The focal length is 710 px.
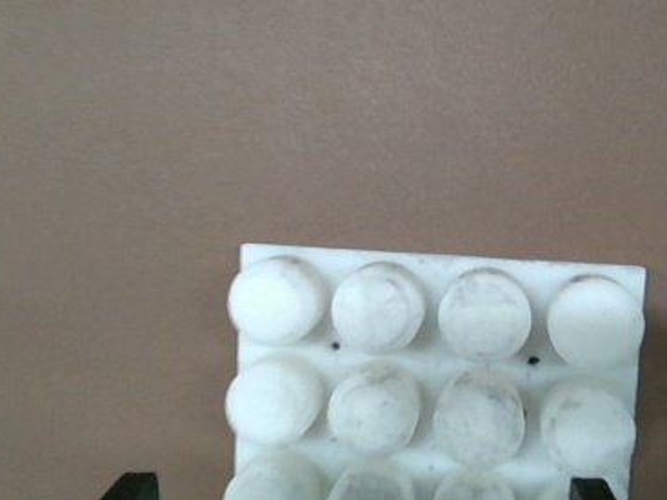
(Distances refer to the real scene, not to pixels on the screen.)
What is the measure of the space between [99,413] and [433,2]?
7.08 inches

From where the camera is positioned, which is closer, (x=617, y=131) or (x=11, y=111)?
(x=617, y=131)

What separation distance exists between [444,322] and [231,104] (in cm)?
10.4

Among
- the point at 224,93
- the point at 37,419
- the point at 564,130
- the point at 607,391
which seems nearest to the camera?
the point at 607,391

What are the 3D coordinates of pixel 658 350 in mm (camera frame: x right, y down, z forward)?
(102, 32, 211)

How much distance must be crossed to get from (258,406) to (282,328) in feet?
0.076

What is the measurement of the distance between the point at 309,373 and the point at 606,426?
3.39 inches

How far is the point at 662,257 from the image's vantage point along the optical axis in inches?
8.25

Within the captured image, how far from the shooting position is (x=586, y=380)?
0.200m

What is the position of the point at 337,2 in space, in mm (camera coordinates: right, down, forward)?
(2, -82, 231)

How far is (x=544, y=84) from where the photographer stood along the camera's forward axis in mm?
217

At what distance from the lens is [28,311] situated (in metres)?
0.259

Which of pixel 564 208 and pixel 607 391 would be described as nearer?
pixel 607 391

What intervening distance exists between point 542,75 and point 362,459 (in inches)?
5.16

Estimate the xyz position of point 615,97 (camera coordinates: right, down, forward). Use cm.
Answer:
(8.9, -4.8, 21.2)

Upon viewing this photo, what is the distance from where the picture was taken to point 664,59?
208 mm

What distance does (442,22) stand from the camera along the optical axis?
0.224 m

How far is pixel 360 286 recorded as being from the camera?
205mm

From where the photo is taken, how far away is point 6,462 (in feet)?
0.864

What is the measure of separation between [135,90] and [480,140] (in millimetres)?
117

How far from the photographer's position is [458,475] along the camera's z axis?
202 mm

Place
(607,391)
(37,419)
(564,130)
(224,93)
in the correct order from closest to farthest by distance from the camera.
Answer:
(607,391) < (564,130) < (224,93) < (37,419)

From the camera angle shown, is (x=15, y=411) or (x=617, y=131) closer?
(x=617, y=131)
